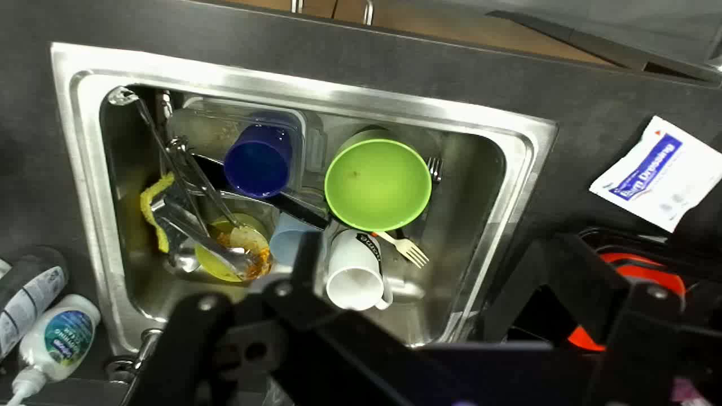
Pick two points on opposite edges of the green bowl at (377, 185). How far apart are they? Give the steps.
True size: about 13.7 cm
Edge pixels: (350, 225), (405, 145)
Apparent size = sqrt((405 - 350)^2 + (225 - 145)^2) = 97 px
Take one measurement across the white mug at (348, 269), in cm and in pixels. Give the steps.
True size: about 8.0 cm
Edge pixels: (328, 271), (380, 268)
Apparent size = sqrt((380 - 328)^2 + (271 - 268)^2) = 52 px
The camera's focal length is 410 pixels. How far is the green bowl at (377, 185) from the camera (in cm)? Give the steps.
Depth = focal length * true size / apparent size = 410 * 13.7 / 97 = 57.9 cm
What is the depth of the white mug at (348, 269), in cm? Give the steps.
Depth = focal length * true size / apparent size = 410 * 8.0 / 52 = 63.1 cm
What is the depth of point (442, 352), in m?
0.094
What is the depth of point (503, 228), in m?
0.538
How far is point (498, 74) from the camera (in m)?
0.437
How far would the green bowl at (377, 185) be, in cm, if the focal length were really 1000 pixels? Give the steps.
Depth = focal length * true size / apparent size = 1000 * 13.7 / 97 = 141.2 cm
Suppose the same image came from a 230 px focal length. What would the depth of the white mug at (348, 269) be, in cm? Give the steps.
Depth = focal length * true size / apparent size = 230 * 8.0 / 52 = 35.4 cm
